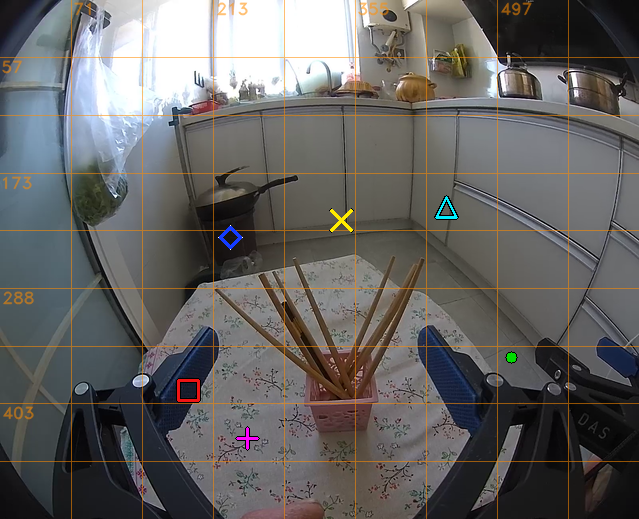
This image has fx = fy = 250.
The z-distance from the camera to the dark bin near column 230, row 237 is 1.010 m.
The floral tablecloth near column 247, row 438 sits 0.264 m from the camera.
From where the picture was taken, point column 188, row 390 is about 0.077 m away.
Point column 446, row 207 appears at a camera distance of 1.032 m.
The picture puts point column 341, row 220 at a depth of 1.368 m.
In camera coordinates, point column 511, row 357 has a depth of 0.579 m.
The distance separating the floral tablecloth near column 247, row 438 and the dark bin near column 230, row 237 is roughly 0.870 m.
